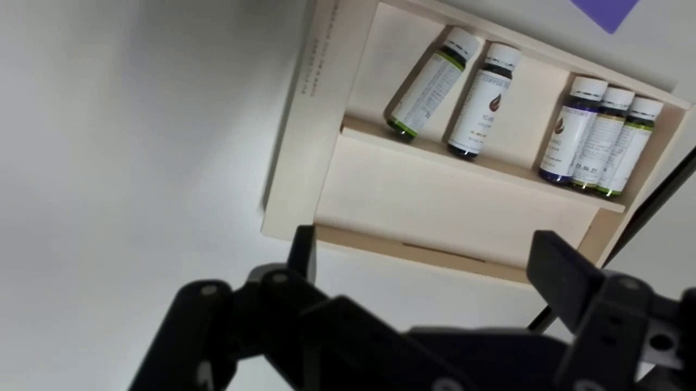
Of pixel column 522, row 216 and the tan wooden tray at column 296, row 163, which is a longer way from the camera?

Pixel column 522, row 216.

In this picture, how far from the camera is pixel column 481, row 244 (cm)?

35.0 cm.

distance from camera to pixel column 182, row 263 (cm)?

32.4 cm.

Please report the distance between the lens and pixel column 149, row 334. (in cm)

34.5 cm.

